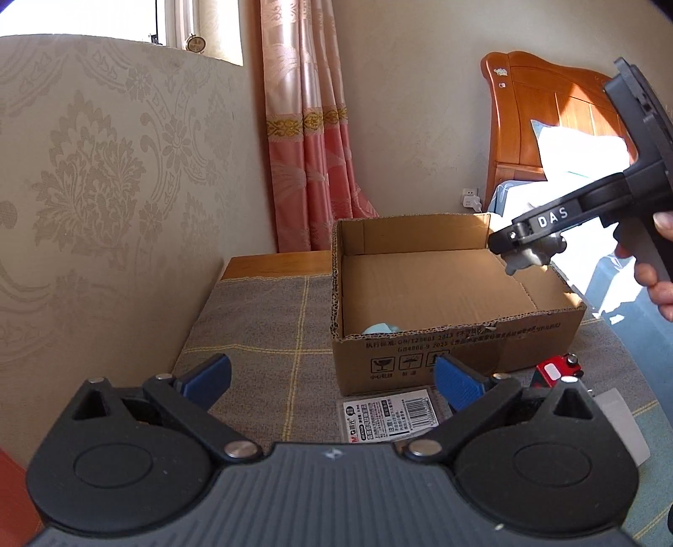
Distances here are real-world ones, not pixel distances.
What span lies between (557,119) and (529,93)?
0.190 meters

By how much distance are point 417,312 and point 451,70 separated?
133.5cm

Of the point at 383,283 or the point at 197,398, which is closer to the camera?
the point at 197,398

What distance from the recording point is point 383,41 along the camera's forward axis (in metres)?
1.059

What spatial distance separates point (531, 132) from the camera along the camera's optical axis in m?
1.075

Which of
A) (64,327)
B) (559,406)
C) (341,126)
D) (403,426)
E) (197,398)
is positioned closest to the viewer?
(559,406)

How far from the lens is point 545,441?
0.169ft

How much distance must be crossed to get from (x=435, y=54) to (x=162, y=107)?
131.6 cm

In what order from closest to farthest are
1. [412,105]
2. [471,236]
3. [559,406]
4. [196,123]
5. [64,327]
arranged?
[559,406] < [64,327] < [196,123] < [471,236] < [412,105]

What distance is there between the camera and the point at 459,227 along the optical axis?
17.69 inches

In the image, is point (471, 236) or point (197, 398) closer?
point (197, 398)

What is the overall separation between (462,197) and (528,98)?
628mm

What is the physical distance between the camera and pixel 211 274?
47.3 centimetres

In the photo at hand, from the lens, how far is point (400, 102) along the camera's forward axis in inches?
47.87

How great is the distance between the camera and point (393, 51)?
42.76 inches

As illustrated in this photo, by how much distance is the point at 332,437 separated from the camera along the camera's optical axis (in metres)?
0.246

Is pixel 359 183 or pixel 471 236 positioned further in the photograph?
pixel 359 183

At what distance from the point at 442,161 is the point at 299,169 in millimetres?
857

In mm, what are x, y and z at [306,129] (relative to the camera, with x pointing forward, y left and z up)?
(778, 69, 414)

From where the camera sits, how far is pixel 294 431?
0.252 meters

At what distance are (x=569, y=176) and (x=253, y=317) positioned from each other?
4.561ft

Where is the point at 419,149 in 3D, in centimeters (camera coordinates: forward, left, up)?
(133.4, -40.7, 62.3)

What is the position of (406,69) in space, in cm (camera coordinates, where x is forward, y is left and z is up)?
(113.0, -32.8, 94.3)
